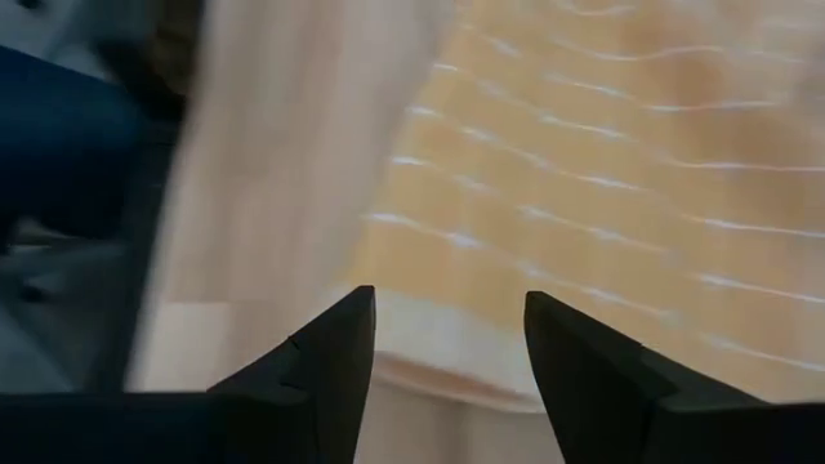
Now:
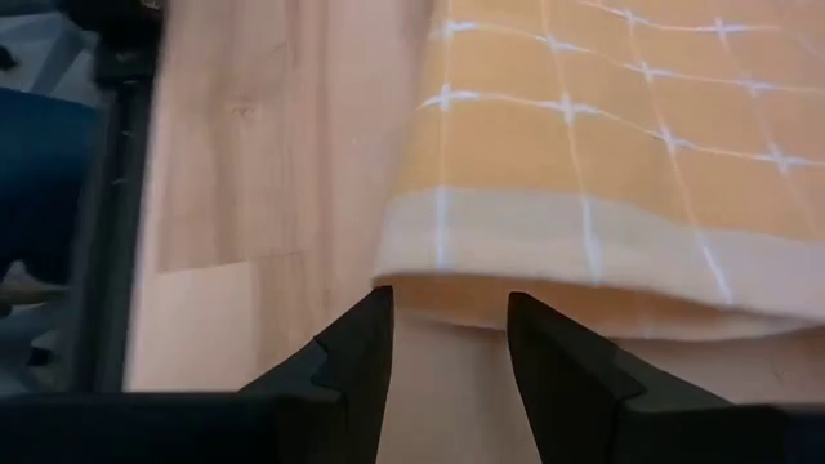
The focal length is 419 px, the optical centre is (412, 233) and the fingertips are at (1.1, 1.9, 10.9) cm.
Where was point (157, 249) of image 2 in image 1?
[173, 282]
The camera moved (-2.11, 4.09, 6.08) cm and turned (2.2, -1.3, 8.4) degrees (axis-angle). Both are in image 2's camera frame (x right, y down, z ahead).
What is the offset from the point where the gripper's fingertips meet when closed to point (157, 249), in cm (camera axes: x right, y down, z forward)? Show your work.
Same point in image 1: (173, 282)
Lens distortion: small
With the camera's turn undone = (173, 282) rotated by (-2.2, 1.3, -8.4) degrees = (195, 331)
Shift in y = 331 - 249 = 82 px
Pixels from centre = 331 - 233 = 98 px
Depth = (focal length × move down - pixels from centre × move ahead) / shift = (419 × 4.09 - 98 × 6.08) / 82 = (1713.71 - 595.84) / 82 = 1117.87 / 82 = 13.6 cm
Right of the camera = (x - centre x) × depth / focal length = (157 - 412) × 13.6 / 419 = -8.3 cm
Down from the camera = (y - centre y) × depth / focal length = (249 - 233) × 13.6 / 419 = 0.5 cm
Offset = (right, down, depth) - fingertips = (-8.3, 0.5, 13.6) - (1.1, 1.9, 10.9) = (-9.4, -1.4, 2.7) cm
Would the fingertips close on that exact spot? no
